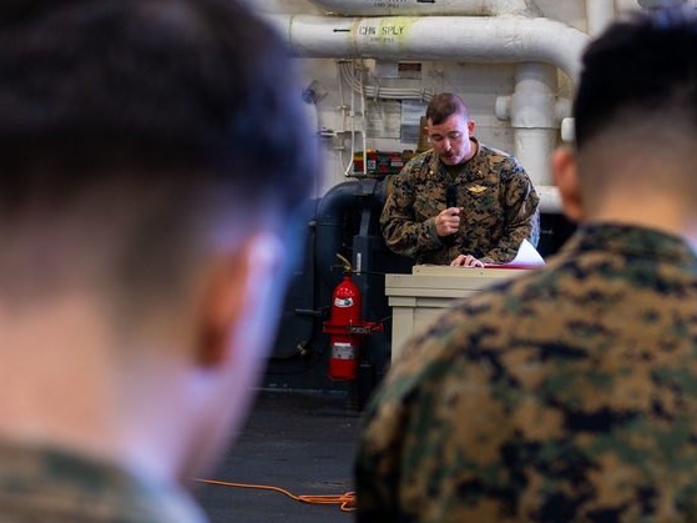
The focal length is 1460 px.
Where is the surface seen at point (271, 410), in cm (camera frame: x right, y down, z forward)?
(-44, 85, 840)

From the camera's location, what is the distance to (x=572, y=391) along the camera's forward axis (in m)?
1.50

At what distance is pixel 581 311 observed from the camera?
5.02ft

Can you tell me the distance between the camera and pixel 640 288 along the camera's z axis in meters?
1.52

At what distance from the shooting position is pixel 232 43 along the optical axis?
81cm

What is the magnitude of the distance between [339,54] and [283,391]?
207cm

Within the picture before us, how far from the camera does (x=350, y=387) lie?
8.39 m

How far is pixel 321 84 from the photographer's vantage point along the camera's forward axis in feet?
29.5

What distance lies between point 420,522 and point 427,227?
16.2 ft

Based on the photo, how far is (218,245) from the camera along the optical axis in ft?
2.64

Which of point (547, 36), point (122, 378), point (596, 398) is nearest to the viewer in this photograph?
point (122, 378)

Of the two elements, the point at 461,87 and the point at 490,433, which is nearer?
the point at 490,433

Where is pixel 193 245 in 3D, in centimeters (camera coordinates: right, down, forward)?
(-8, -1, 79)

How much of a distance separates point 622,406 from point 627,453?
49 millimetres

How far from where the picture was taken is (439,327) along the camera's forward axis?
164 centimetres

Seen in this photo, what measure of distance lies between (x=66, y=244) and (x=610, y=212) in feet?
3.22

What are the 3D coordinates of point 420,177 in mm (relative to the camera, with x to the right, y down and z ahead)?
(333, -385, 6714)

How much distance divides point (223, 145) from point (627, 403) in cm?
80

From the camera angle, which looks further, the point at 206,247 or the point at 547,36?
the point at 547,36

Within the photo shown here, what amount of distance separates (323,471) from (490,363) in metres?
5.18

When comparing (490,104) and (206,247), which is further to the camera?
(490,104)

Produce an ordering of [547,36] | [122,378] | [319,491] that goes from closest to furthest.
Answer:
[122,378] → [319,491] → [547,36]

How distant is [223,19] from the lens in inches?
32.6
